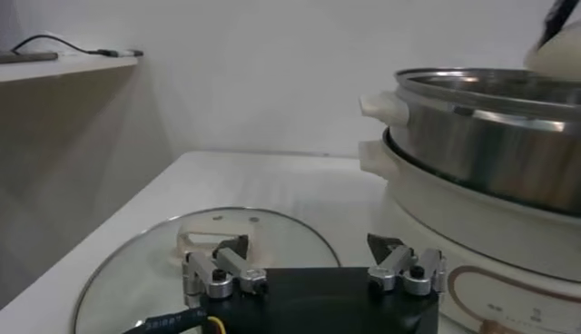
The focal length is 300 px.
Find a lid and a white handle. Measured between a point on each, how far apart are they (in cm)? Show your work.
Lid: pixel (132, 291), depth ≈ 32.1 cm
White handle: pixel (382, 105), depth ≈ 29.6 cm
Gap in the image plane ≈ 32.9 cm
Depth gap = 32.1 - 29.6 = 2.5 cm
Total distance = sqrt(gap in the image plane^2 + depth gap^2) = sqrt(32.9^2 + 2.5^2) = 33.0 cm
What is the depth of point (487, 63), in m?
0.582
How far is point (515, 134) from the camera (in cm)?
20.5
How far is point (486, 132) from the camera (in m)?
0.218
